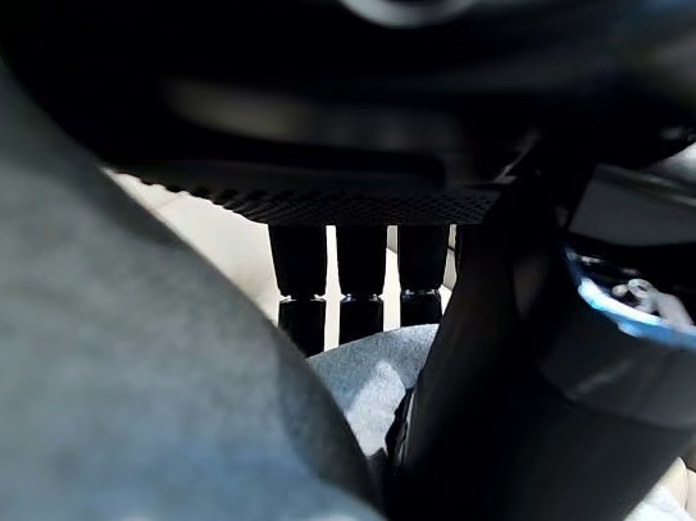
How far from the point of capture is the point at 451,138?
0.06 m

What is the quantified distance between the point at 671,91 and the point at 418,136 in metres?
0.03

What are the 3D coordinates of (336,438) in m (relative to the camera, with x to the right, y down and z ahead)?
(-0.002, 0.035, 0.076)

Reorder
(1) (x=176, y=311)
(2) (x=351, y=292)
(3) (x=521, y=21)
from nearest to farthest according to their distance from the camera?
(3) (x=521, y=21), (1) (x=176, y=311), (2) (x=351, y=292)

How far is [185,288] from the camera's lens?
0.232ft

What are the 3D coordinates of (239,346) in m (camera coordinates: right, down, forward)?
(-0.019, 0.015, 0.071)

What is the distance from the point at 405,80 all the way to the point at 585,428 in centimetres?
5.4

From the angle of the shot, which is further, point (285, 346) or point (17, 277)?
point (285, 346)

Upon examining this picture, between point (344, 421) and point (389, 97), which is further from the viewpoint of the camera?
point (344, 421)

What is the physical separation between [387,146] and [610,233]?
0.123 ft

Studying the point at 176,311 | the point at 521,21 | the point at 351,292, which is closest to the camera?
the point at 521,21

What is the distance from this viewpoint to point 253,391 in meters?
0.07

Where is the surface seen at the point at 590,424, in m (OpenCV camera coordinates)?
(0.033, 0.022, 0.050)

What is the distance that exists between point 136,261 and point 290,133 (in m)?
0.03

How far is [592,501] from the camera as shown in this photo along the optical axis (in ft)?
0.19

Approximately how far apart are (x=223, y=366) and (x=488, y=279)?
48mm

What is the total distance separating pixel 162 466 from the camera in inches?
2.15

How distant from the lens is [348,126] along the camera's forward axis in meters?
0.06

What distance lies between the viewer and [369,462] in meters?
0.09

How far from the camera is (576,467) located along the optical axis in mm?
54

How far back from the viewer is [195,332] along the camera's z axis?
68 millimetres
